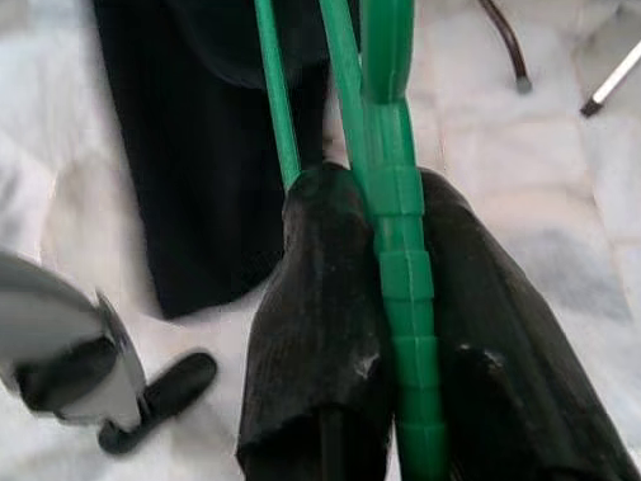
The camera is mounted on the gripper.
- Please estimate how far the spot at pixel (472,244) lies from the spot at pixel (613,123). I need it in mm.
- 1031 millimetres.
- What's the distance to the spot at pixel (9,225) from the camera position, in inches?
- 36.5 inches.
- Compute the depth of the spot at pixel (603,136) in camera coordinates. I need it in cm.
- 91.8 centimetres.
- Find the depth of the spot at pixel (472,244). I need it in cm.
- 6.6 centimetres.
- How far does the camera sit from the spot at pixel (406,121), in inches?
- 2.8 inches.
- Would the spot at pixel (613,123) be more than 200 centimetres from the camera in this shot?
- No.
